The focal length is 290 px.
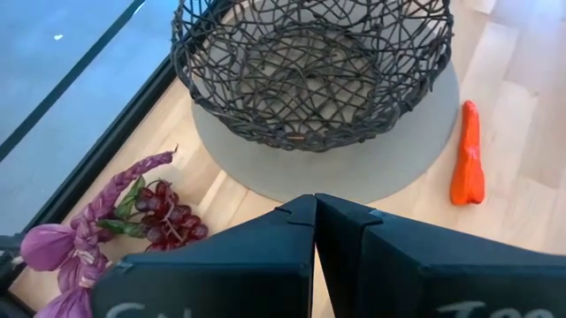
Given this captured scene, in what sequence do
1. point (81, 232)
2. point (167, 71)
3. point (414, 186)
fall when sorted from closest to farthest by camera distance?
point (81, 232)
point (414, 186)
point (167, 71)

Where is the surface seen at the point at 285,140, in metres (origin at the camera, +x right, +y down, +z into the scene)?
(0.000, -0.020, 0.286)

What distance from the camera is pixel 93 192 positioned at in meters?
0.377

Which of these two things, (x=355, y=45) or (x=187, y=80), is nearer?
(x=187, y=80)

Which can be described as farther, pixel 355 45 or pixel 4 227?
pixel 4 227

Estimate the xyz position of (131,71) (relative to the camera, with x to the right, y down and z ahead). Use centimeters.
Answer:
(-88.5, -51.2, 163.1)

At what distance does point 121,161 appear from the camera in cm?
39.4

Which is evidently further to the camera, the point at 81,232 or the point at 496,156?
the point at 496,156

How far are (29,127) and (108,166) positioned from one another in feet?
5.338

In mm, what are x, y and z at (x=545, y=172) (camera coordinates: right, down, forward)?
(320, 14, 349)

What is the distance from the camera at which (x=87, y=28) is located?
1794 millimetres

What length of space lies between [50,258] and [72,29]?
2.087 metres

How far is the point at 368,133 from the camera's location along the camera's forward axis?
0.947 ft

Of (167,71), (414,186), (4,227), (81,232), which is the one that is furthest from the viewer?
(4,227)

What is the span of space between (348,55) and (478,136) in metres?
0.210

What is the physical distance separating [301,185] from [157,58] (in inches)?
64.10

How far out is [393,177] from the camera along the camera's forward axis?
36.0 cm

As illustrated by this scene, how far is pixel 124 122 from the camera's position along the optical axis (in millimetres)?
403

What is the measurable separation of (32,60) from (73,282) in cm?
208.9

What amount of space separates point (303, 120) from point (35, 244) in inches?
13.00

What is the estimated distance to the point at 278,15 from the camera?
0.468m

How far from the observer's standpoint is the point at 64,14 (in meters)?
1.857

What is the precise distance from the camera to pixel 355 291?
0.221ft
